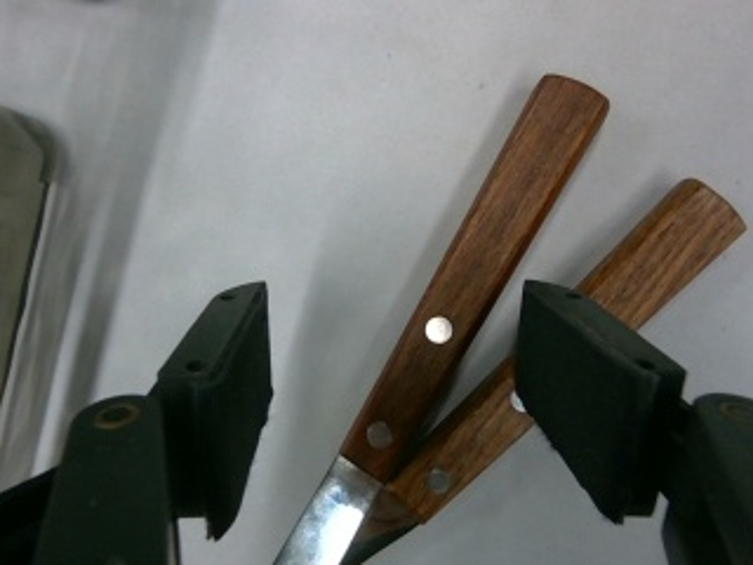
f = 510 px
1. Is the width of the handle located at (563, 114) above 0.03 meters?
Nope
